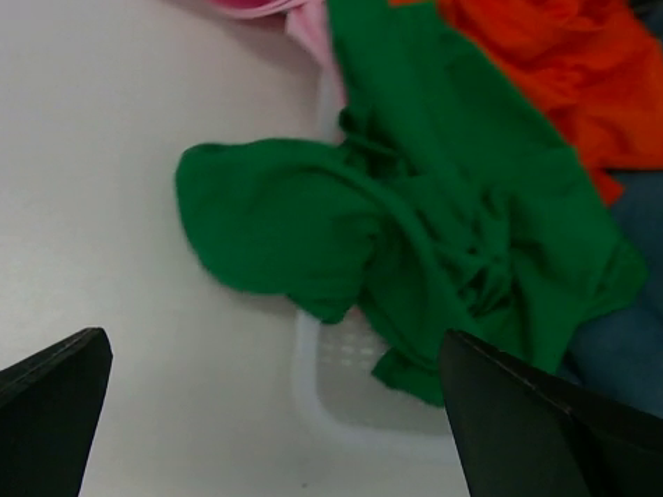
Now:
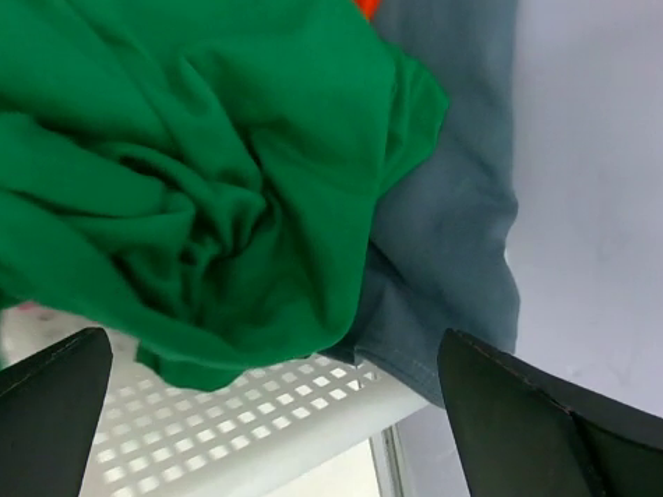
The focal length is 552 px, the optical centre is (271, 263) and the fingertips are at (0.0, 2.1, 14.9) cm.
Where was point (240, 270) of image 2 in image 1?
[483, 324]
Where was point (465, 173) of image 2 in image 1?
[649, 324]
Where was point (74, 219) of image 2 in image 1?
[433, 238]
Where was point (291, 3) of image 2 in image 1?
[562, 183]
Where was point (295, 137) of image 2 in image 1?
[540, 259]
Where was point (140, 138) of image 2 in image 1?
[465, 216]
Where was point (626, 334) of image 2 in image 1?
out of view
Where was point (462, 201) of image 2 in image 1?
[642, 341]
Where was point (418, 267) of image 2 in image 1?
[599, 370]
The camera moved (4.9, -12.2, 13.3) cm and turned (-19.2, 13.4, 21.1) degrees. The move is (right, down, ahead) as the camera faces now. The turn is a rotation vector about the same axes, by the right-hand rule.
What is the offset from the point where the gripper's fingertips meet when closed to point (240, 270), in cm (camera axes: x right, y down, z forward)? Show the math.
Match in image 1: (483, 324)
Lens distortion: small
With the camera's turn undone = (483, 324) rotated by (19.2, -13.4, -21.1) degrees = (325, 85)
Shift in y = 85 - 270 = -185 px
Pixels from centre = 85 - 263 = -178 px
Depth = (focal length * move down - pixels from centre * move ahead) / shift = (552 * (-12.2) - (-178) * 13.3) / (-185) = (-6734.4 - (-2367.4)) / (-185) = -4367 / (-185) = 23.6 cm
Right of the camera = (x - centre x) * depth / focal length = (240 - 271) * 23.6 / 552 = -1.3 cm
Down from the camera = (y - centre y) * depth / focal length = (270 - 263) * 23.6 / 552 = 0.3 cm
Offset = (right, down, depth) - fingertips = (-1.3, 0.3, 23.6) - (0.0, 2.1, 14.9) = (-1.3, -1.8, 8.7) cm
Would closing now pinch that exact spot? no
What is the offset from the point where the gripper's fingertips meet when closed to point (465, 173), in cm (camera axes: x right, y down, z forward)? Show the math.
Match in image 1: (649, 324)
Lens distortion: small
With the camera's turn undone = (649, 324) rotated by (19.2, -13.4, -21.1) degrees = (464, 33)
Shift in y = 33 - 173 = -140 px
Pixels from centre = 33 - 263 = -230 px
Depth = (focal length * move down - pixels from centre * move ahead) / shift = (552 * (-12.2) - (-230) * 13.3) / (-140) = (-6734.4 - (-3059)) / (-140) = -3675.4 / (-140) = 26.3 cm
Right of the camera = (x - centre x) * depth / focal length = (465 - 271) * 26.3 / 552 = 9.2 cm
Down from the camera = (y - centre y) * depth / focal length = (173 - 263) * 26.3 / 552 = -4.3 cm
Offset = (right, down, depth) - fingertips = (9.2, -4.3, 26.3) - (0.0, 2.1, 14.9) = (9.2, -6.4, 11.4) cm
Would closing now pinch that exact spot? no
